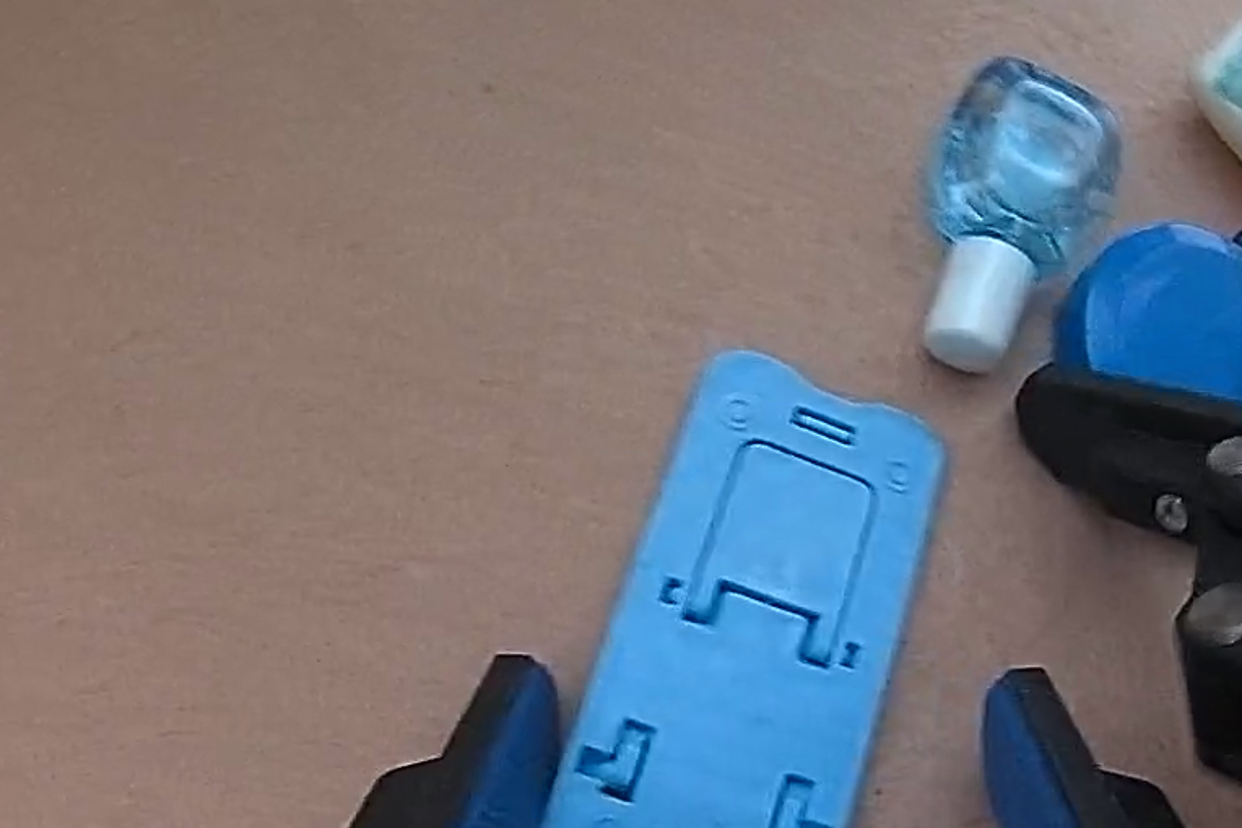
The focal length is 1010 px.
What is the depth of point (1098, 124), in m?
0.169
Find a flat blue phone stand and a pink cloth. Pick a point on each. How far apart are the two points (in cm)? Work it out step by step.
Flat blue phone stand: pixel (743, 669), depth ≈ 13.6 cm
Pink cloth: pixel (117, 287), depth ≈ 13.8 cm
Difference across the image ≈ 11.6 cm
Depth difference = 13.8 - 13.6 = 0.2 cm
Distance = sqrt(difference across the image^2 + depth difference^2) = sqrt(11.6^2 + 0.2^2) = 11.6 cm
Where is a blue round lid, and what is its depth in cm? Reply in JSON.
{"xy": [1190, 327], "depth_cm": 15.7}
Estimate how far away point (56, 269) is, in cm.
13.6
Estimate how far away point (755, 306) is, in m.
0.160
